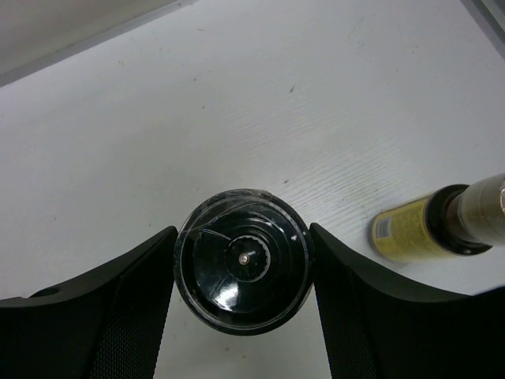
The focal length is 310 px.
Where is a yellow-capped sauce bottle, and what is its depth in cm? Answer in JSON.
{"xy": [458, 220], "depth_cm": 13.8}
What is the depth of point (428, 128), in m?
0.276
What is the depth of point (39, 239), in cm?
28.5
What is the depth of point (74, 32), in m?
0.338
